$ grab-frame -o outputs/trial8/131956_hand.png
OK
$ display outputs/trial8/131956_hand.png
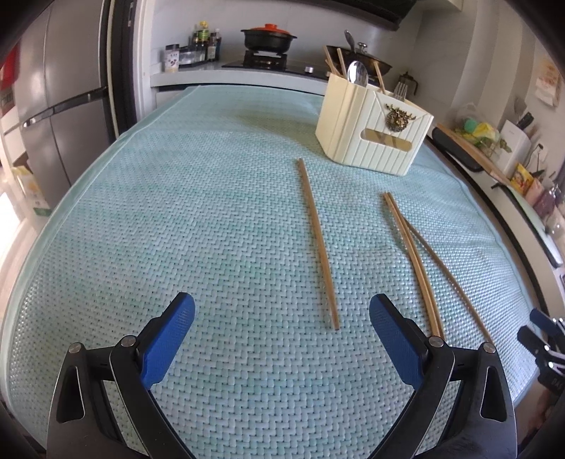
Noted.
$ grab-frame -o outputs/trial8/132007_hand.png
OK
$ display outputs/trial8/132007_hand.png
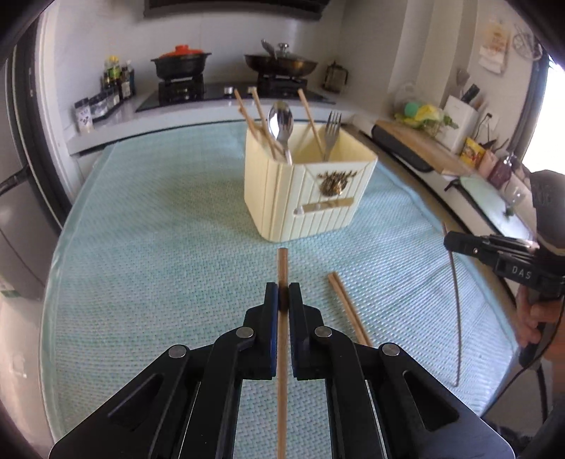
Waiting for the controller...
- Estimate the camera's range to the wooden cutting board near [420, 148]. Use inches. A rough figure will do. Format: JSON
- {"result_in": 20}
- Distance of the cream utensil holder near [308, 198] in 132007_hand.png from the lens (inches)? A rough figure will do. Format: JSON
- {"result_in": 10}
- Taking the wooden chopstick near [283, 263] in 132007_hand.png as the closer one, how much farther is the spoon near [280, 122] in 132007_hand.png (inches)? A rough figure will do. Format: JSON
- {"result_in": 6}
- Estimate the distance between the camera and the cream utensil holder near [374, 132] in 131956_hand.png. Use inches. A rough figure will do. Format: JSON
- {"result_in": 11}
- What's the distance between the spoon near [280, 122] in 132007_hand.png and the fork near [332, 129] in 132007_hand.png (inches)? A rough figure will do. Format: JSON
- {"result_in": 4}
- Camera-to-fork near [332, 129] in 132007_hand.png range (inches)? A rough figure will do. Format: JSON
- {"result_in": 13}
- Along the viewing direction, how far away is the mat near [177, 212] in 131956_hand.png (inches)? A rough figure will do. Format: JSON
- {"result_in": 8}
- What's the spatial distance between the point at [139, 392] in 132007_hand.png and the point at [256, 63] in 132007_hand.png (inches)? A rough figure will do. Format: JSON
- {"result_in": 38}
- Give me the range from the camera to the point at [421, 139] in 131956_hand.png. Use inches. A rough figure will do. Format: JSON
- {"result_in": 11}
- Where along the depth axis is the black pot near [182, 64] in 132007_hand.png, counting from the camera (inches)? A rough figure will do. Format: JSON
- {"result_in": 22}
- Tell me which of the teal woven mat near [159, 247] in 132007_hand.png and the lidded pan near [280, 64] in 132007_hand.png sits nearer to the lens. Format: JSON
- {"result": "teal woven mat"}
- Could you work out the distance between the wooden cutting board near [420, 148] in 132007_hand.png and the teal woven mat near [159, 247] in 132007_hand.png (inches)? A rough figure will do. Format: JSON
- {"result_in": 27}
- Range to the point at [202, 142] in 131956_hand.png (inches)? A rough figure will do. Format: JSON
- {"result_in": 12}
